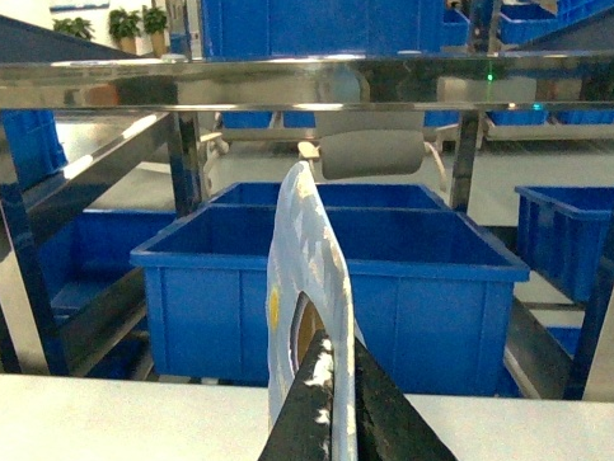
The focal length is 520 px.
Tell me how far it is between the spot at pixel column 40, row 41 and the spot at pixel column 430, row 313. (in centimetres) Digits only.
58.4
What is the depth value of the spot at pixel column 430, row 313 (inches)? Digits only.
24.4
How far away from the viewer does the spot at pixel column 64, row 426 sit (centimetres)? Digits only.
52.7
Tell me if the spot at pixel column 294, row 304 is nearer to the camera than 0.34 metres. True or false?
True
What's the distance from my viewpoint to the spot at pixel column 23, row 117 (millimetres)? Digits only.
757
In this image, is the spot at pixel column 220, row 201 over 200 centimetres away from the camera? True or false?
False
